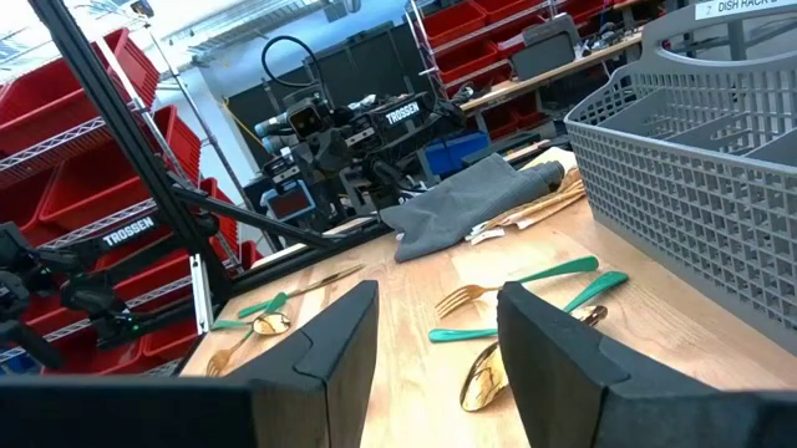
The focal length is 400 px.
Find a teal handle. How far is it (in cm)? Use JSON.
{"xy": [615, 278], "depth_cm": 36.8}
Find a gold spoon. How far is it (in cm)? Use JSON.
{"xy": [486, 385], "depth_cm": 32.9}
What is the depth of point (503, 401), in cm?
31.0
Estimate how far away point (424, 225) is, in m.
0.643
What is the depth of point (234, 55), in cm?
390.9
